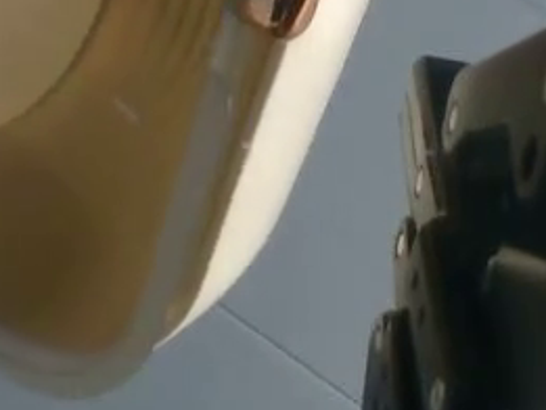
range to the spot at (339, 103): 1.22 m
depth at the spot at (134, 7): 0.43 m
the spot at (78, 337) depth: 0.35 m
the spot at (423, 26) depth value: 1.21 m
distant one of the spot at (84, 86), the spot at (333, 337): The spot at (333, 337)
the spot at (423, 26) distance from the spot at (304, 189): 0.19 m
